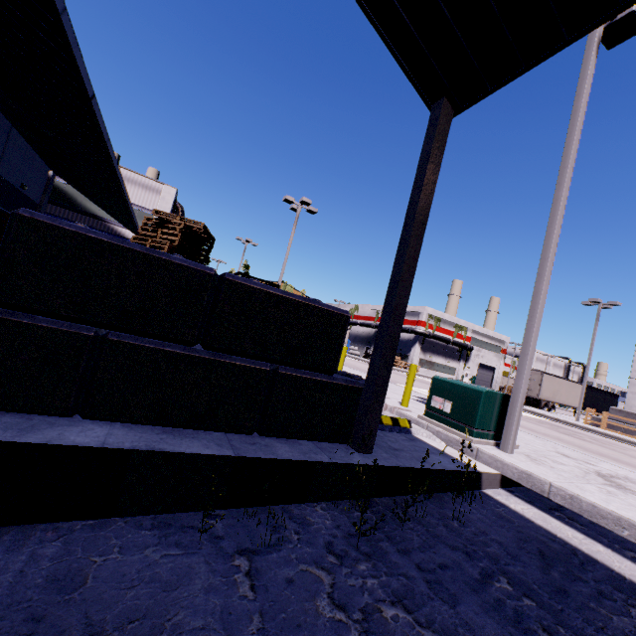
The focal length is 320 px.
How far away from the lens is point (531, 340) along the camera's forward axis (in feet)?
20.4

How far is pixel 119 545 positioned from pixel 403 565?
8.50 ft

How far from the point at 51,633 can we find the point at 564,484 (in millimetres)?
6191

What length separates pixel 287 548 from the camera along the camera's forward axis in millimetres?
3033

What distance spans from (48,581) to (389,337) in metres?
4.17

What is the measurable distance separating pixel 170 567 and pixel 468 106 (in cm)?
678

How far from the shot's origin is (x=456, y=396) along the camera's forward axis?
6840 mm

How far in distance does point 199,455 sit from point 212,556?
35.0 inches

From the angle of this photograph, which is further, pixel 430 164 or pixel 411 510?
pixel 430 164

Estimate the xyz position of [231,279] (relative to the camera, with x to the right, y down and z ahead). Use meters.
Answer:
(-1.08, -0.47, 3.94)

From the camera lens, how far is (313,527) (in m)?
3.43

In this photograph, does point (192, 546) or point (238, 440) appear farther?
point (238, 440)

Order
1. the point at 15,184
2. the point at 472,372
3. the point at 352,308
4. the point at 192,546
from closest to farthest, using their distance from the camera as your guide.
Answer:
the point at 192,546
the point at 15,184
the point at 472,372
the point at 352,308

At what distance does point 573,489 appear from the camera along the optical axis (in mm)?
4727

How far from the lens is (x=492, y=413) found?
21.3ft

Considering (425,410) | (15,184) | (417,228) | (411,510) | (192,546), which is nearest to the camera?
(192,546)

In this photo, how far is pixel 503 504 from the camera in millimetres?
4895

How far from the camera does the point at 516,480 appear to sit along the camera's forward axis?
5.25 metres

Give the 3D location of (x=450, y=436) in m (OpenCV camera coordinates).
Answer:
(2.71, 2.43, 6.50)

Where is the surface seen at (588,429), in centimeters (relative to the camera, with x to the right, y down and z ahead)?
(1790, 739, 2102)

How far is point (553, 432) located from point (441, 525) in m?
14.5

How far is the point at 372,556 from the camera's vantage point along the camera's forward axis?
3.14 meters
